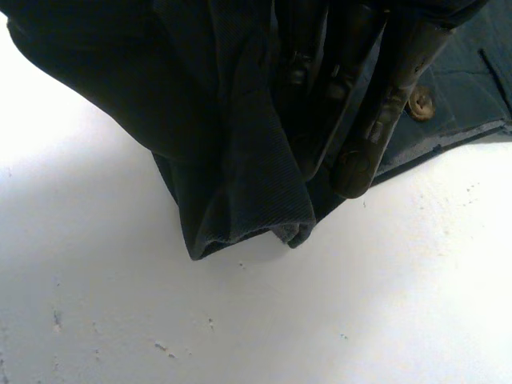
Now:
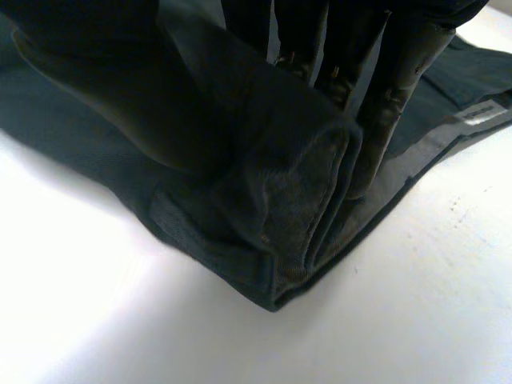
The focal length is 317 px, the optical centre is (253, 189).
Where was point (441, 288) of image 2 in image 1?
[429, 247]
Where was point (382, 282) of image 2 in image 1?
[383, 222]
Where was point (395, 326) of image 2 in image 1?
[380, 259]
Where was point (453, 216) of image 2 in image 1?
[466, 196]
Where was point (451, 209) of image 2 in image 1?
[467, 189]
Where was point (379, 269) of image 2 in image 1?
[385, 212]
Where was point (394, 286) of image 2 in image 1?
[392, 230]
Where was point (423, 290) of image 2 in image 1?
[414, 242]
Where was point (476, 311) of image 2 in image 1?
[449, 275]
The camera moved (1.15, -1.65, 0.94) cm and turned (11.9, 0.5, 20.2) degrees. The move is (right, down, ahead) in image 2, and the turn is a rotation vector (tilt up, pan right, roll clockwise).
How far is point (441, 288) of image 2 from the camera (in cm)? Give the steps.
In image 1: (429, 247)
Lens distortion: small
With the camera's turn undone = (429, 247) rotated by (-11.9, -0.5, -20.2) degrees = (454, 249)
Parallax in y = 249 - 288 = -39 px
Pixels from centre = 249 - 189 = 60 px
Depth = (focal length * move down - pixels from centre * move ahead) / parallax = (317 * (-1.65) - 60 * 0.94) / (-39) = (-523.05 - 56.4) / (-39) = -579.45 / (-39) = 14.9 cm
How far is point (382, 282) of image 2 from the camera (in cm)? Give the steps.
In image 1: (383, 222)
Lens distortion: small
With the camera's turn undone = (383, 222) rotated by (-11.9, -0.5, -20.2) degrees = (399, 241)
Parallax in y = 241 - 282 = -41 px
Pixels from centre = 241 - 189 = 52 px
Depth = (focal length * move down - pixels from centre * move ahead) / parallax = (317 * (-1.65) - 52 * 0.94) / (-41) = (-523.05 - 48.88) / (-41) = -571.93 / (-41) = 13.9 cm
